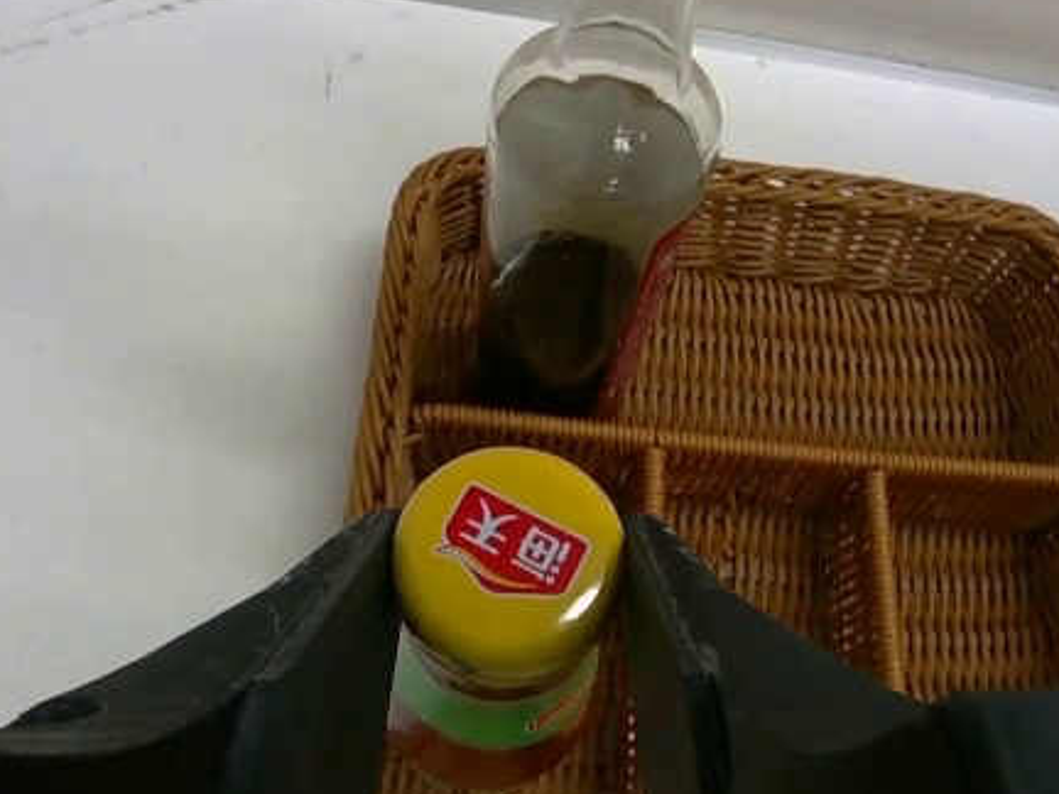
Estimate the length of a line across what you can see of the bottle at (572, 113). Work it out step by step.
Real span: about 6.1 cm
Opposite edges: (494, 106), (718, 128)
Span in pixels = sqrt((718 - 494)^2 + (128 - 106)^2) = 225 px
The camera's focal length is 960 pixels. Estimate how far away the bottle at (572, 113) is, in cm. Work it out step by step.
Depth = focal length * real span / span in pixels = 960 * 6.1 / 225 = 26.0 cm
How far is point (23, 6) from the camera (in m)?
0.48
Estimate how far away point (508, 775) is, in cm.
18.8
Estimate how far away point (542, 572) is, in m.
0.14
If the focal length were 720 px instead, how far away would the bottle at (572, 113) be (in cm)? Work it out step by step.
Depth = focal length * real span / span in pixels = 720 * 6.1 / 225 = 19.5 cm
